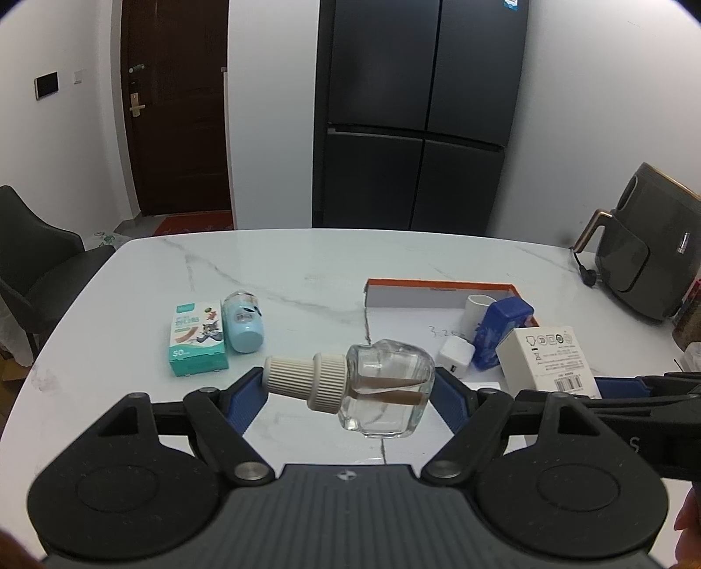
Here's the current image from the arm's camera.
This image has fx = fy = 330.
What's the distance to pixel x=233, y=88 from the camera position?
Approx. 1001 mm

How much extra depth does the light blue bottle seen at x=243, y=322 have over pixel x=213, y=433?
Approx. 299 mm

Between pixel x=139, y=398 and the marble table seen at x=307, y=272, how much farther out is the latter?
Approx. 446 mm

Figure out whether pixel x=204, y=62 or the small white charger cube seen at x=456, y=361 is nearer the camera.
The small white charger cube seen at x=456, y=361

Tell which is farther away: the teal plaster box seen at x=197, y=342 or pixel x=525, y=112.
Pixel x=525, y=112

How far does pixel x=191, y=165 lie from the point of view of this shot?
Approx. 1976 mm

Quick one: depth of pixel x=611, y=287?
Approx. 543 mm

